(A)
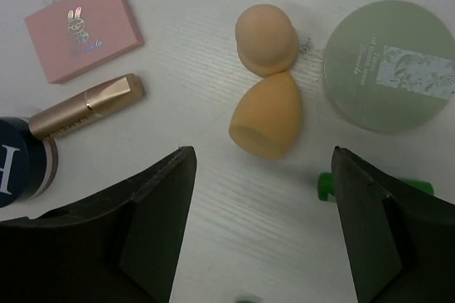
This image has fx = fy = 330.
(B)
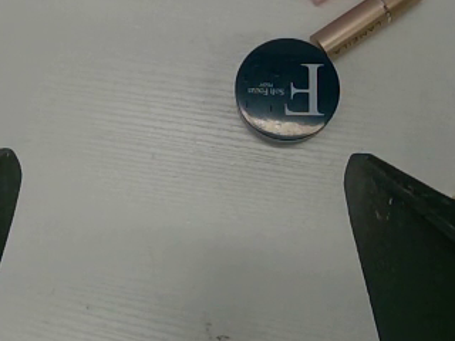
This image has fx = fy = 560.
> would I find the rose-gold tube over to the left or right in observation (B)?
right
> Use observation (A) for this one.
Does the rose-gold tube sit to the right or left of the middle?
left
